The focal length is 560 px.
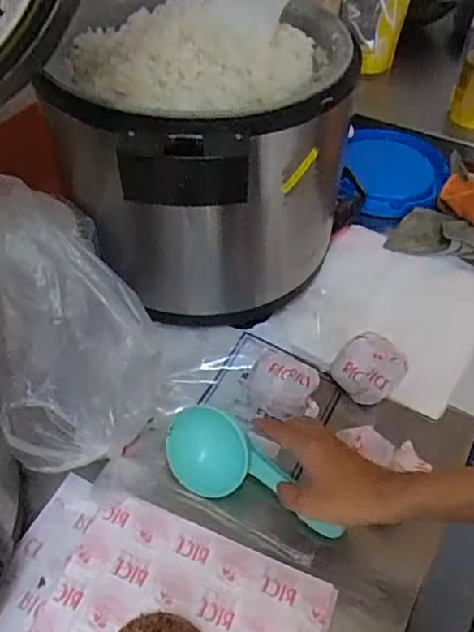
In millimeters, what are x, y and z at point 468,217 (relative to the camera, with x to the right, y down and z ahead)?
(362, -154, 872)

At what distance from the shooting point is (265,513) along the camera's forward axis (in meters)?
0.596

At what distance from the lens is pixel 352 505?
470 mm

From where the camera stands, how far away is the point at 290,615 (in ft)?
1.720

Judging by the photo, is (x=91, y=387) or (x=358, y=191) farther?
(x=358, y=191)

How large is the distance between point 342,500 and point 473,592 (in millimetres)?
597

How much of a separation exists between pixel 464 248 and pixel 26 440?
667mm

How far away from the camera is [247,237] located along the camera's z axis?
740 millimetres

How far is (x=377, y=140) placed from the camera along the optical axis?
999mm

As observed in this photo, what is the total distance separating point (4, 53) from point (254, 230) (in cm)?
38.5

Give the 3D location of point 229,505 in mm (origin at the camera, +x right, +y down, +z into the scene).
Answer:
(-8, 202, 598)

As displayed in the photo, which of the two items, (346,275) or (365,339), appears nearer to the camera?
(365,339)

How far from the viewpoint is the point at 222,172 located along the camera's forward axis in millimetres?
512

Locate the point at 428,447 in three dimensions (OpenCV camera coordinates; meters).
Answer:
(0.231, 0.158, 0.674)

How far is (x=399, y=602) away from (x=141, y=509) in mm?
272

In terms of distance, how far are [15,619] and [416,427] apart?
1.553ft

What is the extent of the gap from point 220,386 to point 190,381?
3.8 centimetres

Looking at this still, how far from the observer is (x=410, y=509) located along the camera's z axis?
1.495 ft

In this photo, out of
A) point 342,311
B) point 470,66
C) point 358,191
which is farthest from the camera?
point 470,66

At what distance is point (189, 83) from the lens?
598 mm

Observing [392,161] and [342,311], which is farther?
[392,161]

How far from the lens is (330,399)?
706 millimetres

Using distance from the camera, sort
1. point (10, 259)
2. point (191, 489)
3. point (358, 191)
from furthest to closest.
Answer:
1. point (358, 191)
2. point (191, 489)
3. point (10, 259)
